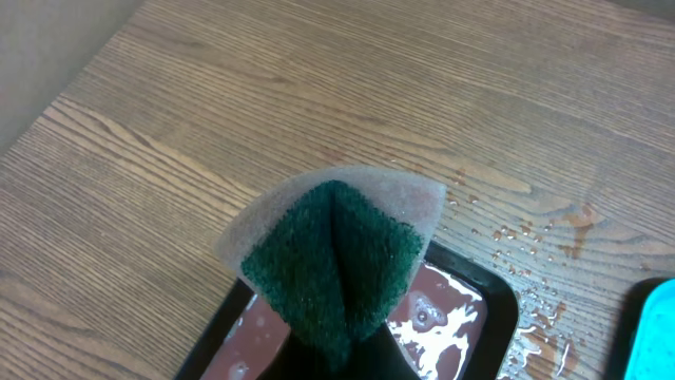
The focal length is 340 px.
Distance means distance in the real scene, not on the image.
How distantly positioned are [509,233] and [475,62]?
18.5 centimetres

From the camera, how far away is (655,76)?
348mm

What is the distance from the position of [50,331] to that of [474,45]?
1.582 feet

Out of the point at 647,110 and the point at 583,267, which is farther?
the point at 647,110

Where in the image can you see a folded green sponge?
[332,263]

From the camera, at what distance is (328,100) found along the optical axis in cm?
35.1

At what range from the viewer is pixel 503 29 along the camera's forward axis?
37.6 cm

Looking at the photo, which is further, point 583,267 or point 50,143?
point 50,143

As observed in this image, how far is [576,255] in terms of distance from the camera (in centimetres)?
28.9

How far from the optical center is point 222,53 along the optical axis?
1.235 ft

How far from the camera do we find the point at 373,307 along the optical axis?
6.9 centimetres

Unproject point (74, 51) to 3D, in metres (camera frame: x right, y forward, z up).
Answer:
(-0.283, 0.363, 0.150)

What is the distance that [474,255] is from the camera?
0.292 meters

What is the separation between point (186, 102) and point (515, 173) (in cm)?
33.4

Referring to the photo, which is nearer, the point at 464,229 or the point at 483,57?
the point at 464,229

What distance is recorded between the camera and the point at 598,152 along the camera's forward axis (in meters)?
0.321

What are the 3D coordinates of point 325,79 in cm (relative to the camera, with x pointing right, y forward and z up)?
(-1.4, 36.0, 11.7)

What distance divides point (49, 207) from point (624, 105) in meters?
0.568
